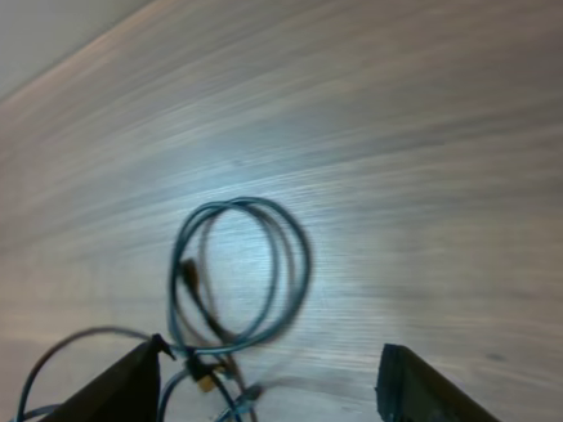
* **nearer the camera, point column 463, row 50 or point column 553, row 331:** point column 553, row 331
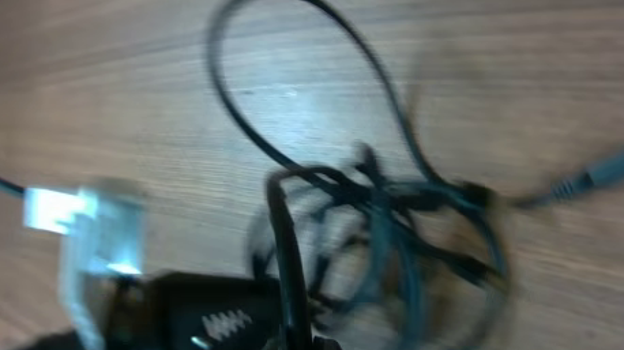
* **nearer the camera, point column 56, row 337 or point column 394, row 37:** point column 56, row 337
